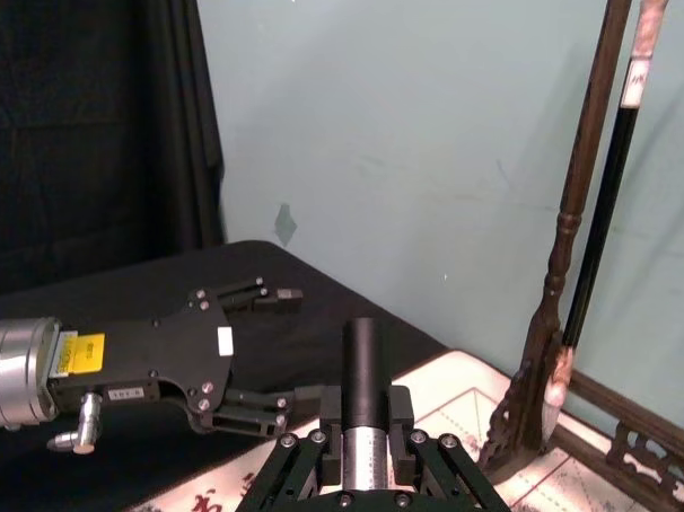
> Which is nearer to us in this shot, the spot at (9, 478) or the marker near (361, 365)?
the marker near (361, 365)
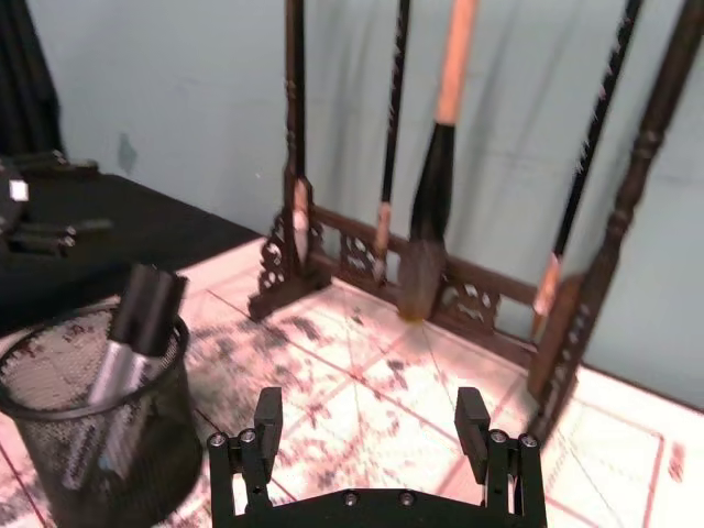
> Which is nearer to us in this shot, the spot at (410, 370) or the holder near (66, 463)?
the holder near (66, 463)
